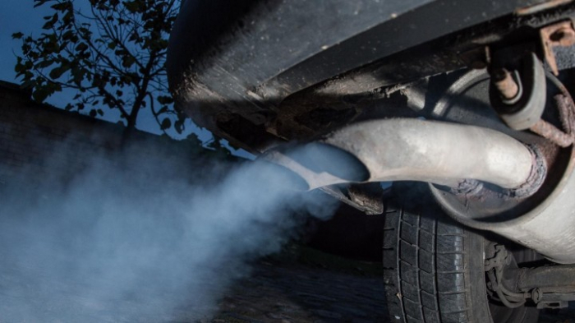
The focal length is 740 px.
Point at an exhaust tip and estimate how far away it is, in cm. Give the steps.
Pixel: (332, 162)
Endpoints: (295, 150), (370, 174)
Apparent span = sqrt((370 - 295)^2 + (174 - 150)^2) = 79 px
Actual span: about 6.5 cm
Depth = focal length * actual span / apparent span = 740 * 6.5 / 79 = 60.9 cm
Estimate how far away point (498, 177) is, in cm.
64.5
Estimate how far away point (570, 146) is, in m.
0.65
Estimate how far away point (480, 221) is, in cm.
69.9
